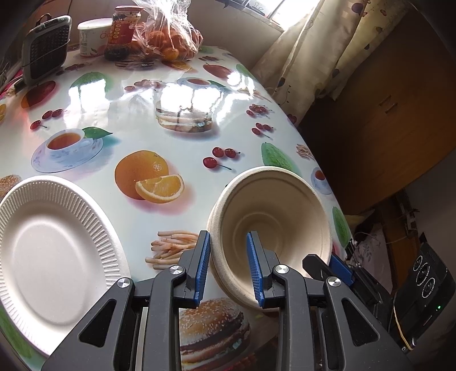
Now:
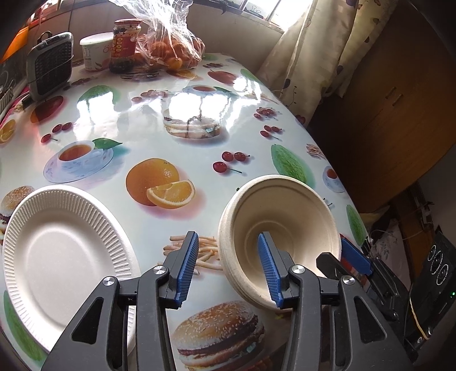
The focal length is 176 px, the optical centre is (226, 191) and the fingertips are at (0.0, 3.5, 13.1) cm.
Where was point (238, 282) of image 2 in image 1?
[223, 280]
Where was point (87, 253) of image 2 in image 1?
[74, 248]
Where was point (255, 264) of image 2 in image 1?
[244, 261]
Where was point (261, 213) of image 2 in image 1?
[253, 205]
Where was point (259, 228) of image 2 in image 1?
[250, 220]
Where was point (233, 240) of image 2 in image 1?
[221, 235]
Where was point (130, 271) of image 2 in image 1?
[118, 267]
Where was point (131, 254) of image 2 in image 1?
[120, 250]
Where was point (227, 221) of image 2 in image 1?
[216, 215]
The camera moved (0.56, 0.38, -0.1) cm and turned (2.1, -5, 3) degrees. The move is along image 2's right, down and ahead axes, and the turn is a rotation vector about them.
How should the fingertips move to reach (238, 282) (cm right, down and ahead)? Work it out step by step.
Match in image 1: (223, 280)
Lens distortion: too large to triangulate
Depth ≈ 11.7 cm
Right of the camera ≈ 0.9 cm
Down from the camera ≈ 6.7 cm
From the fingertips = (right, down, depth) - fingertips = (0.9, 6.7, 11.7) - (0.0, 3.5, 13.1) = (0.9, 3.2, -1.4) cm
Would closing now pinch that exact spot? no
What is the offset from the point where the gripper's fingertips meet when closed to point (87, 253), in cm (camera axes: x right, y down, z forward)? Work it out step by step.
Match in image 1: (74, 248)
Lens distortion: too large to triangulate
Depth ≈ 11.2 cm
Right of the camera ≈ -12.4 cm
Down from the camera ≈ 5.5 cm
From the fingertips = (right, down, depth) - fingertips = (-12.4, 5.5, 11.2) - (0.0, 3.5, 13.1) = (-12.4, 2.0, -1.9) cm
Would closing now pinch that exact spot? no
